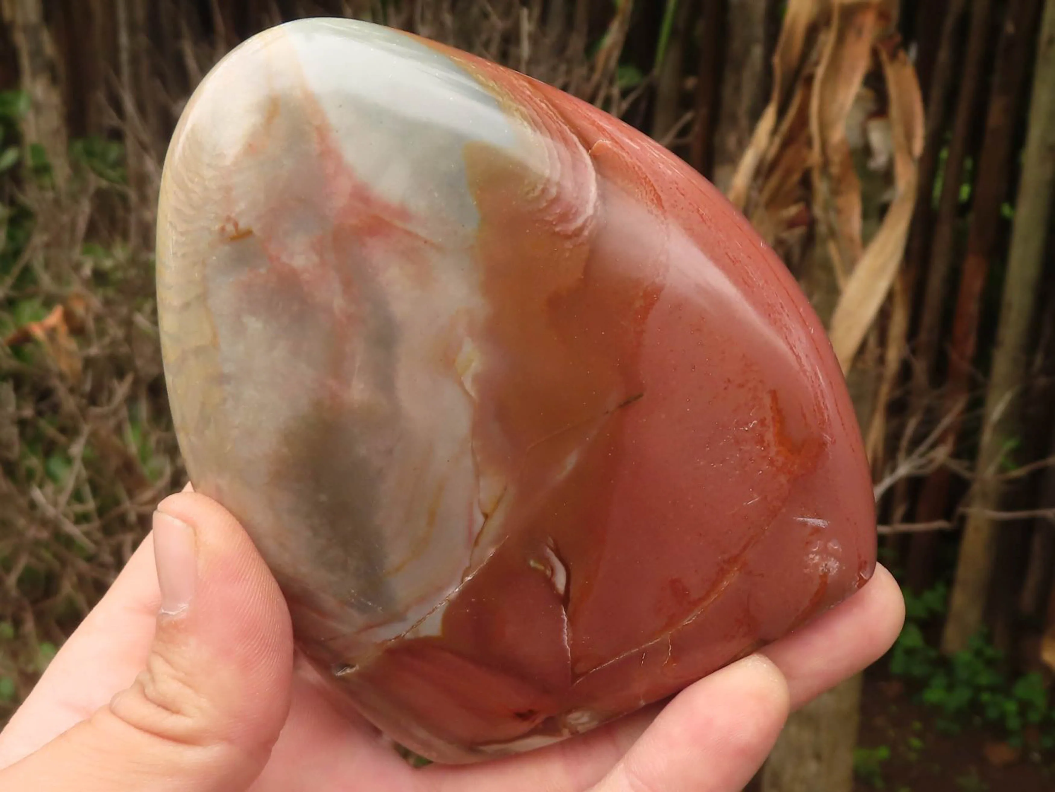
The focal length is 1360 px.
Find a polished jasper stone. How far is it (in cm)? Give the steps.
Position in the image: (495, 389)
Edges: (199, 88), (743, 653)
Apparent size = sqrt((743 - 199)^2 + (653 - 88)^2) = 784 px
Real size: about 12.0 cm
Distance from the camera = focal length * real size / apparent size = 1360 * 12.0 / 784 = 20.8 cm
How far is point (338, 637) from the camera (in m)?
0.22
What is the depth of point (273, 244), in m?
0.20
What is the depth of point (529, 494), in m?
0.21
